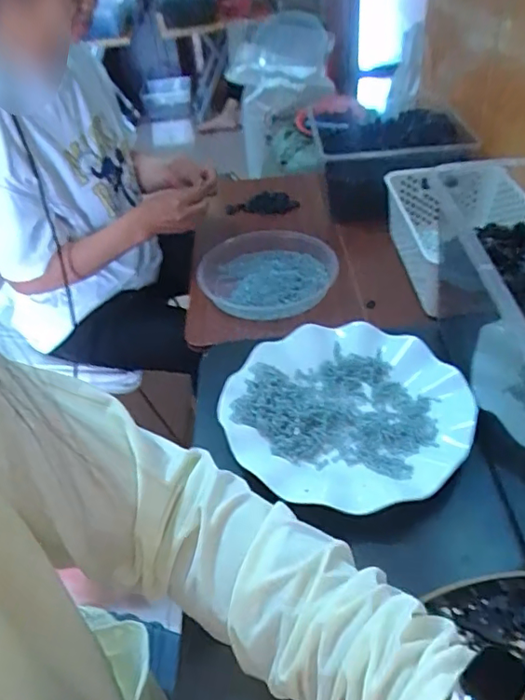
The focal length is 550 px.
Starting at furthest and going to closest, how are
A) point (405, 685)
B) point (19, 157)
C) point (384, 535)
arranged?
point (19, 157)
point (384, 535)
point (405, 685)

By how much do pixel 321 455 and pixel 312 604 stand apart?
0.167 metres

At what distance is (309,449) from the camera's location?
411 mm

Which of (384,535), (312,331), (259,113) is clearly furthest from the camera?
(259,113)

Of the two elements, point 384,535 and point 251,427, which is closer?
point 384,535

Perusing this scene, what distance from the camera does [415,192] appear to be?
104.3cm

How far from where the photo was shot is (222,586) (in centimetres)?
26.9

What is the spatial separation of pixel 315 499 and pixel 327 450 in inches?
2.28

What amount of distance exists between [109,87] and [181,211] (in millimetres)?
292

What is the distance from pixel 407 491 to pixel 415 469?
2.3 cm

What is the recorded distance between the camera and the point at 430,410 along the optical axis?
42.7 cm

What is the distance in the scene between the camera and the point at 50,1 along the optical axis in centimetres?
83.5

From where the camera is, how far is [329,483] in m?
0.391

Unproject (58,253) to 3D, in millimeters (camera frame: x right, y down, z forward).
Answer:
(-345, -163, 923)

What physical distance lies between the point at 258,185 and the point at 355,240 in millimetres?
388

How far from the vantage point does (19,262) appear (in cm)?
94.9

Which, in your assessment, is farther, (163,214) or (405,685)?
(163,214)

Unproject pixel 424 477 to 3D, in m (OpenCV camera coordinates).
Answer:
(0.112, 0.088, 0.376)

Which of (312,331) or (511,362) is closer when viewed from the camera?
(511,362)

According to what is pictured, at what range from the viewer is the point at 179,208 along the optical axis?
1036 mm

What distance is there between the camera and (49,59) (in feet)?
2.921

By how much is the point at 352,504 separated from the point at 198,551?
0.412ft

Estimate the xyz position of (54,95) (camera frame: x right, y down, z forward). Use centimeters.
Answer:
(-34.8, -42.6, 91.4)
